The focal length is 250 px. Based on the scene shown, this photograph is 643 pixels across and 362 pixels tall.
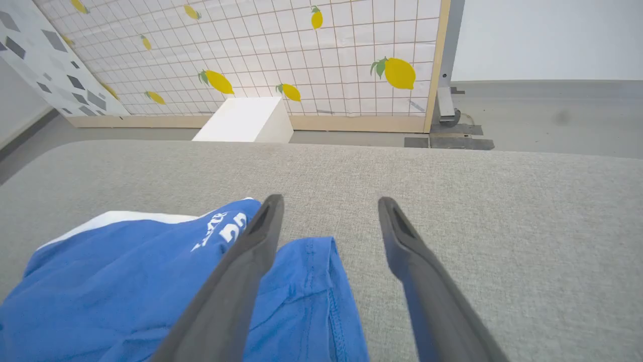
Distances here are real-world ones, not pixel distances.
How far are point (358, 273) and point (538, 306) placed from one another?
112mm

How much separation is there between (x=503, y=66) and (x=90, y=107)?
1.697 meters

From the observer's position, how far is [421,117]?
0.741 meters

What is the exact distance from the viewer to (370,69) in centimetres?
67.3

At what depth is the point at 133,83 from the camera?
3.113 feet

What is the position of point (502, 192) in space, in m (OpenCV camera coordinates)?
(0.154, 0.011, 0.209)

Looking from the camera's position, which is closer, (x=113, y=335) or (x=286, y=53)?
(x=113, y=335)

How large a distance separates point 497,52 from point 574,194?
710 mm

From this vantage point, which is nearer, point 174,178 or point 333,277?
point 333,277

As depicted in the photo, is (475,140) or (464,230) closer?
(464,230)

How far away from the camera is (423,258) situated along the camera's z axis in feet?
0.247

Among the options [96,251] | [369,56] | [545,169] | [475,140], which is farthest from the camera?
[475,140]

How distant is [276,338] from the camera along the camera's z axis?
0.154m

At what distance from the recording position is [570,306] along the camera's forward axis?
0.144 metres

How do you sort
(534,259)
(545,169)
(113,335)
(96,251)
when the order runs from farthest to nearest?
1. (545,169)
2. (96,251)
3. (534,259)
4. (113,335)

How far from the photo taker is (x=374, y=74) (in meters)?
0.678

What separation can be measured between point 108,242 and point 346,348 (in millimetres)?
204

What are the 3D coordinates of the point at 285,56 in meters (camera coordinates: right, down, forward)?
(-0.104, -0.354, 0.710)

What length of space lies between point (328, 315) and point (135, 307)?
12.4cm

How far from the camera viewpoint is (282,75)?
0.762 meters

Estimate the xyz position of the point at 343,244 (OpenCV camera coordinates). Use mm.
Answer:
(18, 51, 197)

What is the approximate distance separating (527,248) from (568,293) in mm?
34

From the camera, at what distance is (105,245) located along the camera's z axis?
198 millimetres
